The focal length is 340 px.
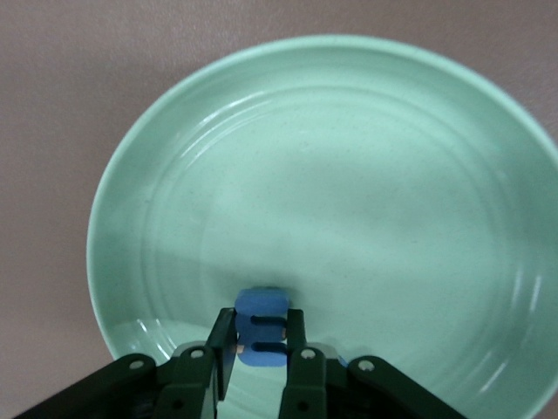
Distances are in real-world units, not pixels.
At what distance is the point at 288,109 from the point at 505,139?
0.08 meters

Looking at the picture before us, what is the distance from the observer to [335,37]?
0.11m

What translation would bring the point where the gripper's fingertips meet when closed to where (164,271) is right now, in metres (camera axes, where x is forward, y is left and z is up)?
(0.001, 0.047, 0.033)

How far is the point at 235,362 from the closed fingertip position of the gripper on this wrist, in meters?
0.03

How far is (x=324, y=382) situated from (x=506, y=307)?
0.10 metres

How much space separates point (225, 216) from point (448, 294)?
108mm

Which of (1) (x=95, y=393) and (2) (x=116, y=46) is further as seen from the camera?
(2) (x=116, y=46)

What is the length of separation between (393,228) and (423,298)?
1.45 inches

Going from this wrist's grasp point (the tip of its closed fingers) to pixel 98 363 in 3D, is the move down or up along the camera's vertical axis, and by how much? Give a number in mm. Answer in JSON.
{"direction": "down", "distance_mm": 26}

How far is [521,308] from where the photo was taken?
141mm

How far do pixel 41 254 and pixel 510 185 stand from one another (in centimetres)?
22.5

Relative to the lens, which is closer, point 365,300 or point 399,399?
point 399,399

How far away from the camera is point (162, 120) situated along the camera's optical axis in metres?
0.13

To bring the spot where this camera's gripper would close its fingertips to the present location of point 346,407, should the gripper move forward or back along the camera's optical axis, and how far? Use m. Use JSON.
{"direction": "back", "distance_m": 0.058}

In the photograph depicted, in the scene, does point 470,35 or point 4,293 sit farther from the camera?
point 4,293

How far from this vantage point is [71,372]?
201 millimetres

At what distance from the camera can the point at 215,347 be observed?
0.409 ft

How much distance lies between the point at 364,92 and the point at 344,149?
2.3 cm

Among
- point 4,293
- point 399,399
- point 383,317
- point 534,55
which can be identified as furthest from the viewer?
point 4,293

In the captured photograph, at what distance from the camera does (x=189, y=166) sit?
0.486 feet

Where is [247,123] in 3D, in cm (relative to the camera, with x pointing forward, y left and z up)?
(14.1, 1.4, 3.7)

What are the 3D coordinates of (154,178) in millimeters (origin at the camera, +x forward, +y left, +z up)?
(147, 55, 15)

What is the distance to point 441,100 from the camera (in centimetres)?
12.0

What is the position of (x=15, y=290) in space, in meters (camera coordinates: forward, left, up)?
(0.189, 0.150, -0.043)

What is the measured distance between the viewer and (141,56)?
0.14 metres

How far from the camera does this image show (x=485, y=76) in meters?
0.13

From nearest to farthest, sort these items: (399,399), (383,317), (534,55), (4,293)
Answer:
1. (399,399)
2. (534,55)
3. (383,317)
4. (4,293)
